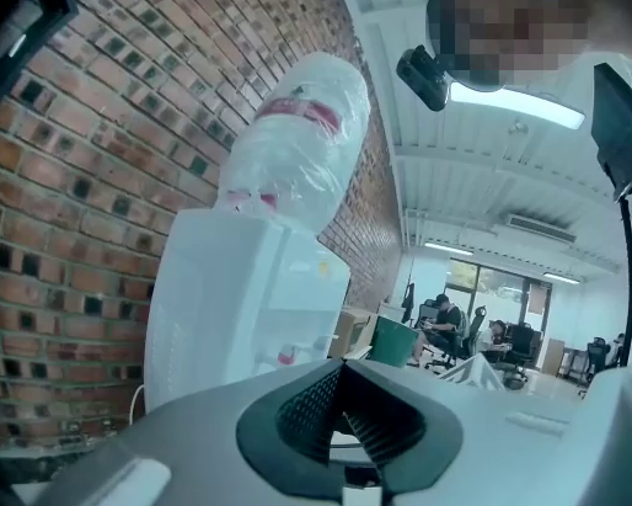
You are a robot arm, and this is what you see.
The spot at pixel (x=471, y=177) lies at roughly 2.1 metres from the camera.
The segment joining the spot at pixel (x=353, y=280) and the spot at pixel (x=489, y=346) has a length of 2.7 metres.
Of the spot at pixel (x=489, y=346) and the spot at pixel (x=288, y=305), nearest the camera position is the spot at pixel (x=288, y=305).
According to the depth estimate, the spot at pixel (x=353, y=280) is 1.7 metres from the camera.
